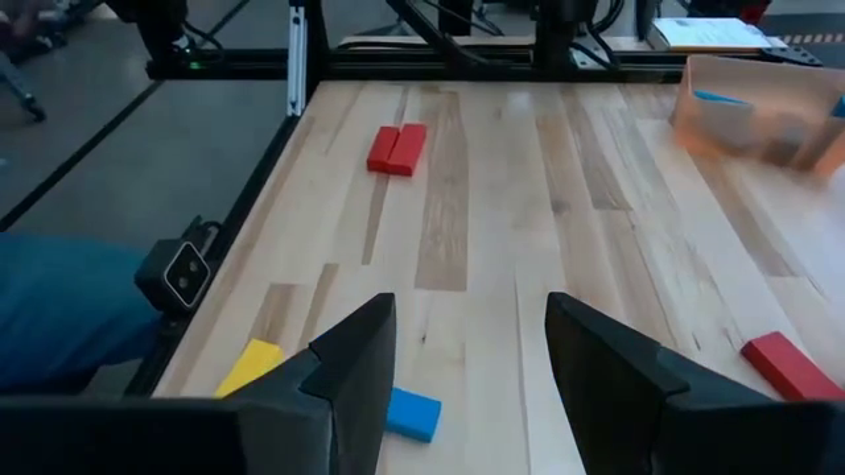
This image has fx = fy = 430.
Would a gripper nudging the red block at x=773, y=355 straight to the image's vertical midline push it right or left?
left
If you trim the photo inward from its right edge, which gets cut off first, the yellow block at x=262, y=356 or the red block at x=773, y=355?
the red block
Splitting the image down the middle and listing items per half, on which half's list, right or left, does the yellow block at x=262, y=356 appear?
left
